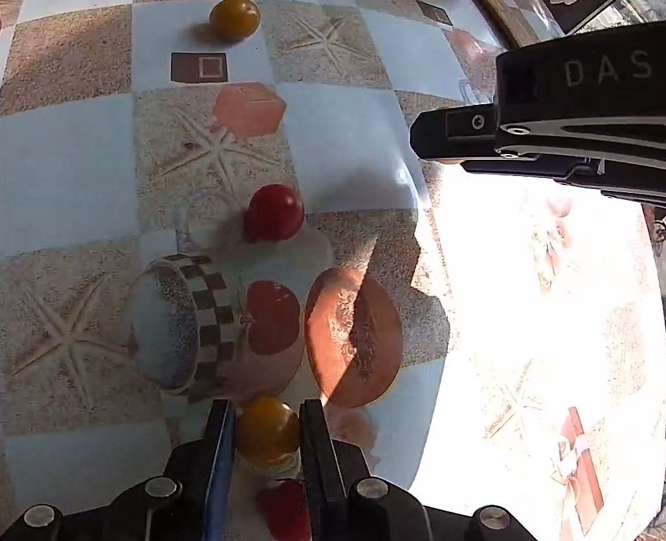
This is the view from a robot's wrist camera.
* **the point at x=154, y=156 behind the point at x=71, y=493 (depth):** 1.6in
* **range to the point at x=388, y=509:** 2.8in
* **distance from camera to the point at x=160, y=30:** 6.1in
